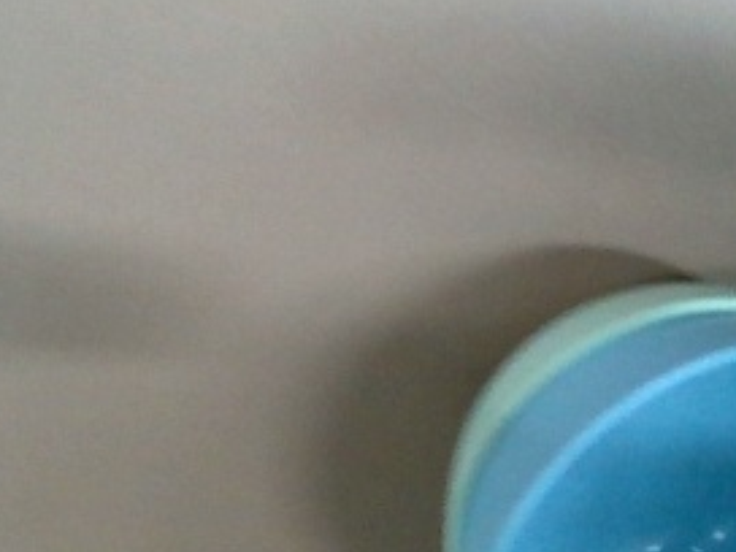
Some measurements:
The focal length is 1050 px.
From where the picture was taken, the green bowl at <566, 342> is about 26.1 centimetres away.
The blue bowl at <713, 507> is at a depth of 32.0 centimetres.
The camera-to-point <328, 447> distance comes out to 31.6 centimetres.
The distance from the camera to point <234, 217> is 28.7 centimetres.
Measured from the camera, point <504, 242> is 29.8 centimetres away.
